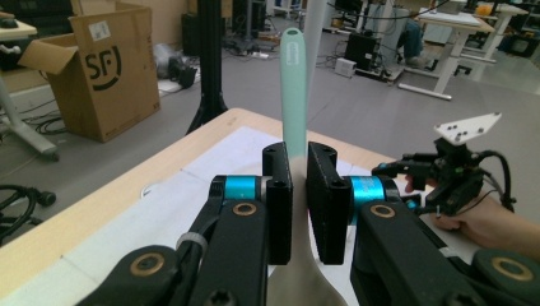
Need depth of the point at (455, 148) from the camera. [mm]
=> Roughly 352 millimeters.
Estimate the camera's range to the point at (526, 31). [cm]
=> Depth: 478.9 centimeters.
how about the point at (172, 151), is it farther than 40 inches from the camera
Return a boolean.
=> false
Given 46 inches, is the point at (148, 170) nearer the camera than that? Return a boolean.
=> true
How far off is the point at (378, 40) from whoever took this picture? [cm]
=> Approximately 289.6 centimeters.
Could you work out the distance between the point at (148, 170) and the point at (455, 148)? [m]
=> approx 0.478 meters
